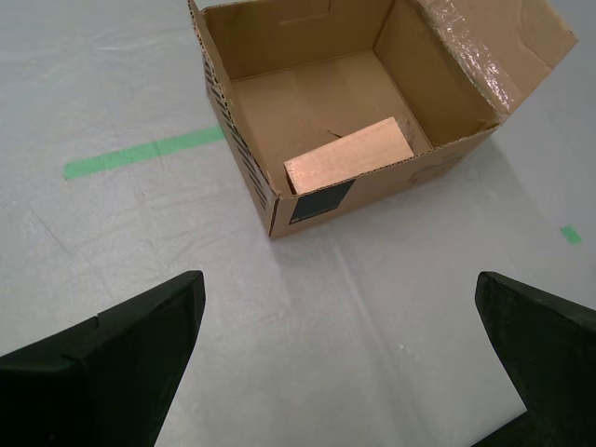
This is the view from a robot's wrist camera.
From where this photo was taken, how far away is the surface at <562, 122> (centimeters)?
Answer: 49.8 centimeters
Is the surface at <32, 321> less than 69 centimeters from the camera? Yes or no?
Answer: yes
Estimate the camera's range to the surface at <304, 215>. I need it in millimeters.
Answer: 340 millimeters
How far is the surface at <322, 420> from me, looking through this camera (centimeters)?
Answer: 33.0 centimeters
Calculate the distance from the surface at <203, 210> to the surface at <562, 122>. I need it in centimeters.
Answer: 49.2 centimeters
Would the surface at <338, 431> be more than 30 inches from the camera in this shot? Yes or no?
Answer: no
